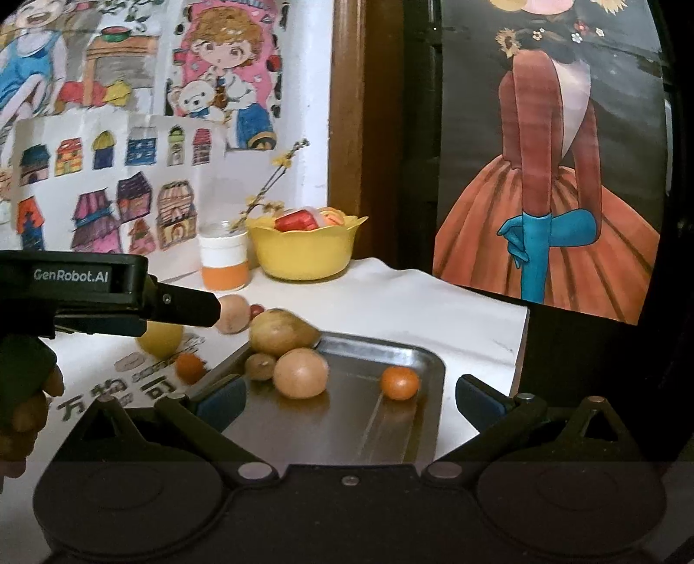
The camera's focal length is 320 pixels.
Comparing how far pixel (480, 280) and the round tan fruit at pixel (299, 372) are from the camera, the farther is pixel (480, 280).
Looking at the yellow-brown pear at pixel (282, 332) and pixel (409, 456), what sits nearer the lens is pixel (409, 456).
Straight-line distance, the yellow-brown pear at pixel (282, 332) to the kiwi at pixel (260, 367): 4.1 centimetres.
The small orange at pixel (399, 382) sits 26.7 centimetres from the camera.
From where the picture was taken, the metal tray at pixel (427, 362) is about 31.4 centimetres away.
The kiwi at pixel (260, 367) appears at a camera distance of 28.7 centimetres.
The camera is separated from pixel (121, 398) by 24.3 centimetres.
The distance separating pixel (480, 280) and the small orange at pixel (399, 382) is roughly 60.5 centimetres.
